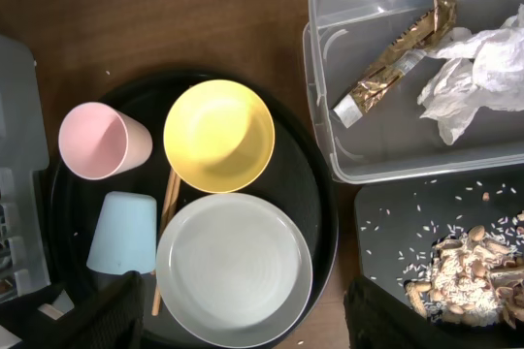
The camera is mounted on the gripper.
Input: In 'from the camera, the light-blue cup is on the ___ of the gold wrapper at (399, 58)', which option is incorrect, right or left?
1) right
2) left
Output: 1
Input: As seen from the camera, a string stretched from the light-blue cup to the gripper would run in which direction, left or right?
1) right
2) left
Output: 1
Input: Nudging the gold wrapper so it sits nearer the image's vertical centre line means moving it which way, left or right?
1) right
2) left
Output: 2
